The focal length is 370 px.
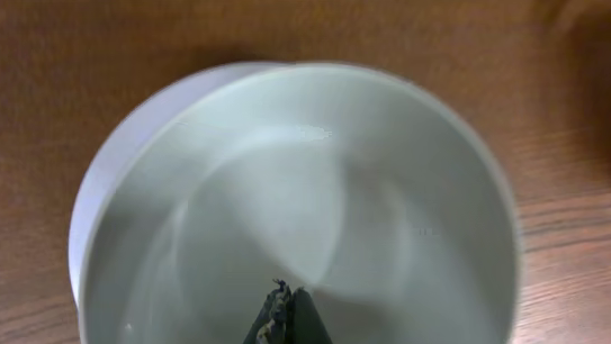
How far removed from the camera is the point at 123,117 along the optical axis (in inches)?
6.47

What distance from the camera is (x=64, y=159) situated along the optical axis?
16.0cm

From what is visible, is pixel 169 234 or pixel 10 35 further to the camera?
pixel 10 35

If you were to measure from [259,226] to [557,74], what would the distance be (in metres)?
0.198

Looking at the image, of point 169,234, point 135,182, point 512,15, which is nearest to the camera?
point 135,182

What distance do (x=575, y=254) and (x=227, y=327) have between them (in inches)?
8.38

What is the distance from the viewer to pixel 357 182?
0.428 ft

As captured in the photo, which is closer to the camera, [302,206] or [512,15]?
[302,206]

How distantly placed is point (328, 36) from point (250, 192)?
99 millimetres

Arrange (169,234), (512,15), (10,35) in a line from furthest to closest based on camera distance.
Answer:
(512,15), (10,35), (169,234)

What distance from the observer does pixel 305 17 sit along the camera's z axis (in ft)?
0.593

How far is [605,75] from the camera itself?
0.221 meters

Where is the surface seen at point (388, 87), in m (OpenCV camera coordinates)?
(0.024, -0.025, 0.108)

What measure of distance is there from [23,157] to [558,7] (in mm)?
288

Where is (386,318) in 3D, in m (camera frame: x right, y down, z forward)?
(0.028, 0.052, 0.128)

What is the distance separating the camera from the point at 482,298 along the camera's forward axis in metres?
0.114

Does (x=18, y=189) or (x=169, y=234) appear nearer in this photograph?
(x=169, y=234)

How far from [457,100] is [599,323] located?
0.169 metres

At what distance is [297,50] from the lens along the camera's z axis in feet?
0.592

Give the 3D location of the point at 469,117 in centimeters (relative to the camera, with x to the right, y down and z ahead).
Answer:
(9.0, -3.0, 20.2)

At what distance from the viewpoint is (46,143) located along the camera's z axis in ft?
0.518

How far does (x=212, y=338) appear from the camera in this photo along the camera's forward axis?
0.406 ft

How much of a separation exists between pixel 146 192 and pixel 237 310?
55mm
